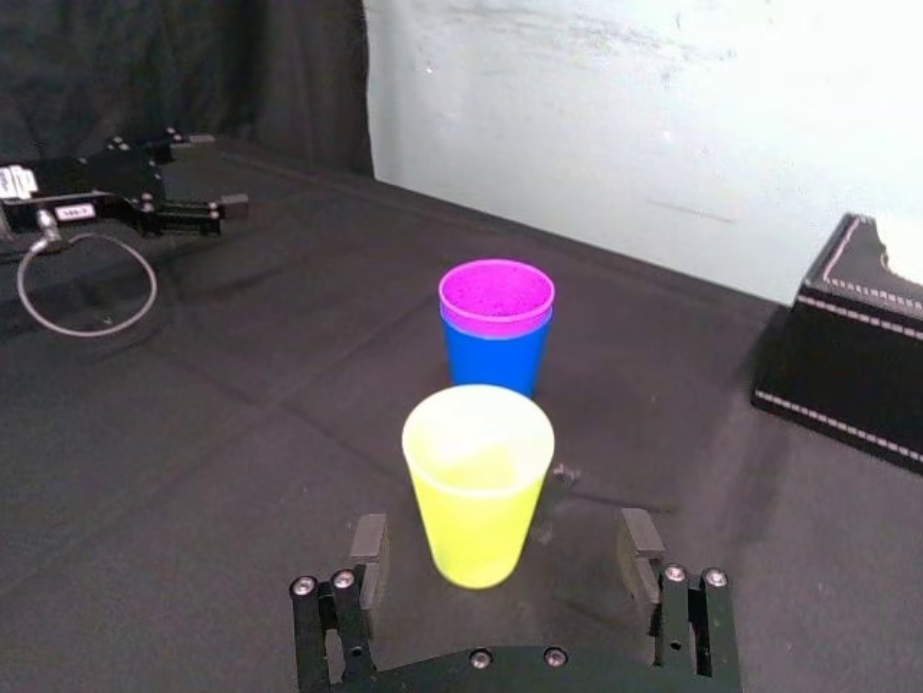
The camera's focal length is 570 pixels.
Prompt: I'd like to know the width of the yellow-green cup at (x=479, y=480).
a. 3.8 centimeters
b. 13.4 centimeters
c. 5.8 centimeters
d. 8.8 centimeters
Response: c

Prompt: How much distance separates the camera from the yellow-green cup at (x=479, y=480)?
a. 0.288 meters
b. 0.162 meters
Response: a

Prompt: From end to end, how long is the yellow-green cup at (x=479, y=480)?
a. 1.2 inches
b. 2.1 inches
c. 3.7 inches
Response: c

